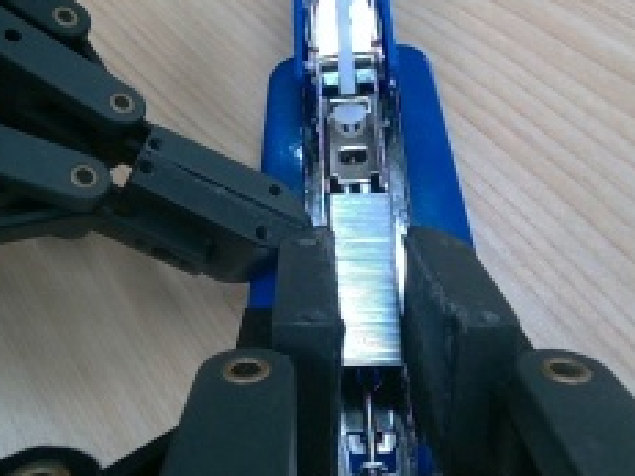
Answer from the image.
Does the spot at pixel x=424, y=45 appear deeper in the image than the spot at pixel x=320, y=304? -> Yes.
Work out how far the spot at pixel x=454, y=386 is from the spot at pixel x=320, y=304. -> 1.9 cm.
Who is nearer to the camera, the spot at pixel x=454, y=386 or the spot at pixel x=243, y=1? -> The spot at pixel x=454, y=386.
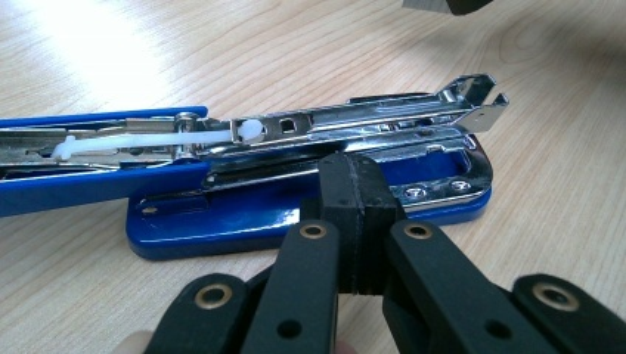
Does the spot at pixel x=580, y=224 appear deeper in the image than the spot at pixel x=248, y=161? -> Yes.
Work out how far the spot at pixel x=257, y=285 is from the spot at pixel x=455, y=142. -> 8.8 cm.
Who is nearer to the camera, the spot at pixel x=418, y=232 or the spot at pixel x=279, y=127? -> The spot at pixel x=418, y=232.
